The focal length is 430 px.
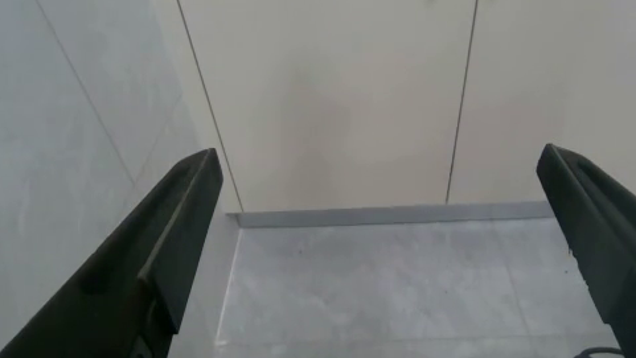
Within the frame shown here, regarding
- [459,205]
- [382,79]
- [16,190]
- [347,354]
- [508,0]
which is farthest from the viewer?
[459,205]

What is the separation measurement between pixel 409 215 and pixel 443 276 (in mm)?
146

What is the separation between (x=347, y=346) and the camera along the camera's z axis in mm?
741

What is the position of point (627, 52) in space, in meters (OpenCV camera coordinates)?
(0.450, -0.185, 0.591)

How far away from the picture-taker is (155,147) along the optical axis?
0.57 m

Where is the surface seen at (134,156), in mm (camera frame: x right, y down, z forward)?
(-214, -26, 518)

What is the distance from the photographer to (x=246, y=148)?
2.384 feet

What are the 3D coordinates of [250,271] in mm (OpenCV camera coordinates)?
(-133, 182, 861)

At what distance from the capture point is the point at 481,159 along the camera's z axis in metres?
0.73

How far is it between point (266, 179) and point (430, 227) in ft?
1.20

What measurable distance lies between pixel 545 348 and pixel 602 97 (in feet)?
1.39

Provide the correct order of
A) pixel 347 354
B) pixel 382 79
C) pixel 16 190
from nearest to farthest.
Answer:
1. pixel 16 190
2. pixel 382 79
3. pixel 347 354

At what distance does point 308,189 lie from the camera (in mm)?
783

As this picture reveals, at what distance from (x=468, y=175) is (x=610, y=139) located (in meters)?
0.24

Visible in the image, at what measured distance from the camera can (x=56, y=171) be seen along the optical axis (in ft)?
1.29

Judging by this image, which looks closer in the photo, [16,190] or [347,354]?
[16,190]

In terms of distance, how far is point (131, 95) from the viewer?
514 millimetres

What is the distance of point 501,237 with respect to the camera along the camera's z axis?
0.87 metres

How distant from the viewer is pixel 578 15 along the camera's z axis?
55.9cm

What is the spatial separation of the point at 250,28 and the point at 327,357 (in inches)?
21.15

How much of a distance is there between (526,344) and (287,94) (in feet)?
1.89

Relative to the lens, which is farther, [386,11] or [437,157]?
[437,157]

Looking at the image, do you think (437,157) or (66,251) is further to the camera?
(437,157)
